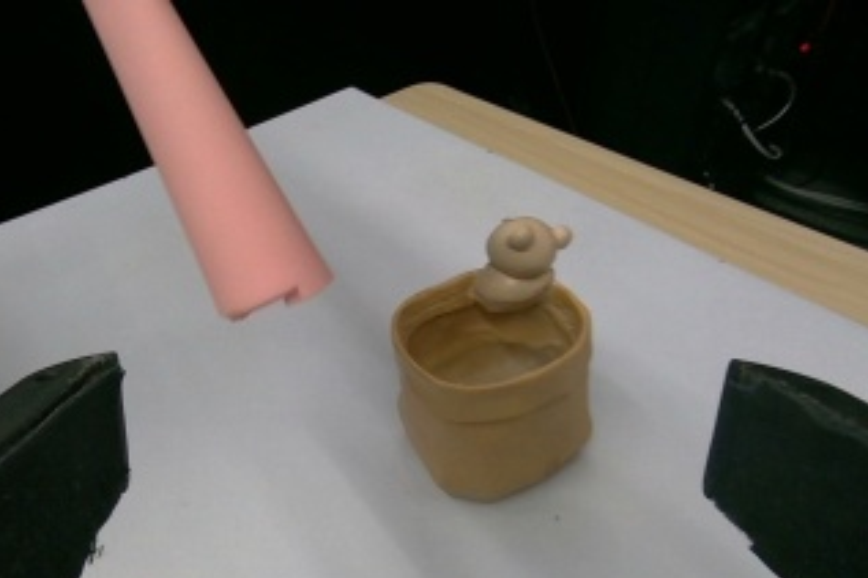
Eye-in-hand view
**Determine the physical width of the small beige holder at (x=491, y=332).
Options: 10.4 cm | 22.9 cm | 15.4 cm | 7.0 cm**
7.0 cm

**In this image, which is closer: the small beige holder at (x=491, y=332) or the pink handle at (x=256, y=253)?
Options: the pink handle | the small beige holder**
the pink handle

